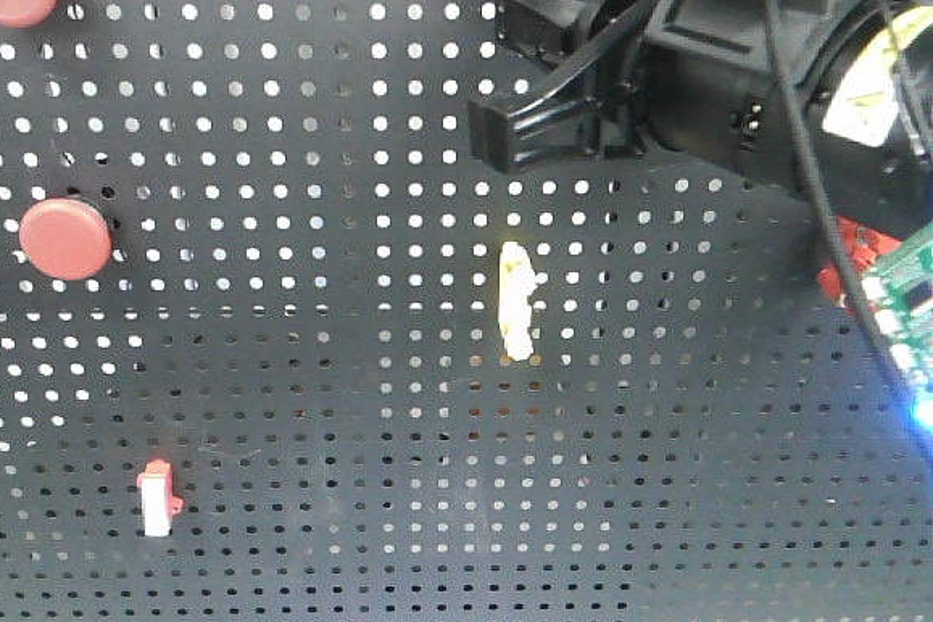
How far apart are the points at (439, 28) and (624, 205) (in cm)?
12.1
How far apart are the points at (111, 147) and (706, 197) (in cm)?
28.0
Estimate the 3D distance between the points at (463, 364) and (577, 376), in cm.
6.1
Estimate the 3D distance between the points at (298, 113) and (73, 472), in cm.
24.1
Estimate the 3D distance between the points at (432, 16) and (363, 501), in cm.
26.4
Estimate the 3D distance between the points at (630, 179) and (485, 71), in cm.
8.6
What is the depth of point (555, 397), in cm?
42.5
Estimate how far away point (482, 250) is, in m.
0.389
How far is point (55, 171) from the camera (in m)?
0.366
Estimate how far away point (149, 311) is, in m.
0.396
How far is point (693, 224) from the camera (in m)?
0.389
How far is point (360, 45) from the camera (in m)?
0.344
